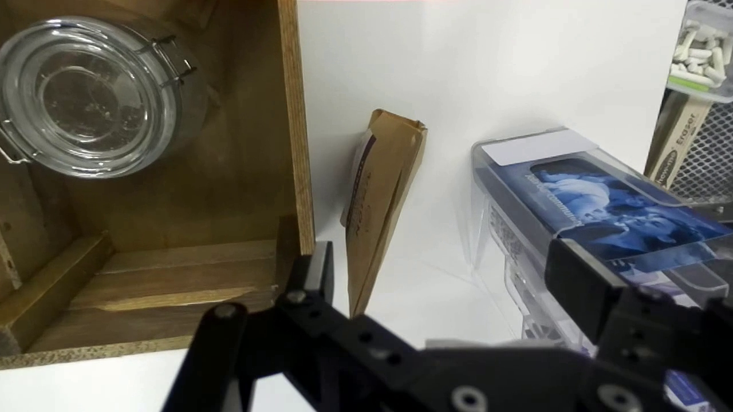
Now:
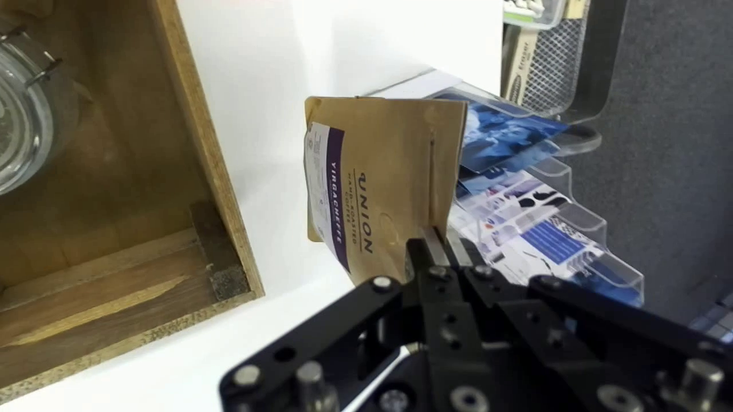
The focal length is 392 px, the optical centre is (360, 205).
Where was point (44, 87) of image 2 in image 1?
[176, 90]
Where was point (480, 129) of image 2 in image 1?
[608, 209]
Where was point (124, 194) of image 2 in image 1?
[226, 194]
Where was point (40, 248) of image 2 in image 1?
[148, 226]
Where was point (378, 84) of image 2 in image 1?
[495, 135]
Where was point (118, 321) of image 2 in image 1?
[183, 314]
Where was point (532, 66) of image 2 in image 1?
[696, 143]
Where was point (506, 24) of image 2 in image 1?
[669, 90]
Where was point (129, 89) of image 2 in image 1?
[252, 101]
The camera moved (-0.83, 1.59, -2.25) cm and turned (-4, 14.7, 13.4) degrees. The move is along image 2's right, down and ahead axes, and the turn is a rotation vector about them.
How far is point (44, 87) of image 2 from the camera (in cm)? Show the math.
In image 1: (176, 90)
Lens distortion: small
Without the rotation = (176, 90) rotated by (4, -14.7, -13.4) degrees = (-5, 104)
Parallax in x = -5 - 44 = -49 px
Pixels from centre = -5 - 360 = -365 px
Depth = (focal length × move right - pixels from centre × move ahead) / parallax = (392 × (-0.83) - (-365) × (-2.25)) / (-49) = (-325.36 - 821.25) / (-49) = -1146.61 / (-49) = 23.4 cm
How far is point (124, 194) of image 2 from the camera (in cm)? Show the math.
In image 1: (226, 194)
Lens distortion: small
Without the rotation = (226, 194) rotated by (4, -14.7, -13.4) degrees = (98, 212)
Parallax in x = 98 - 124 = -26 px
Pixels from centre = 98 - 360 = -262 px
Depth = (focal length × move right - pixels from centre × move ahead) / parallax = (392 × (-0.83) - (-262) × (-2.25)) / (-26) = (-325.36 - 589.5) / (-26) = -914.86 / (-26) = 35.2 cm
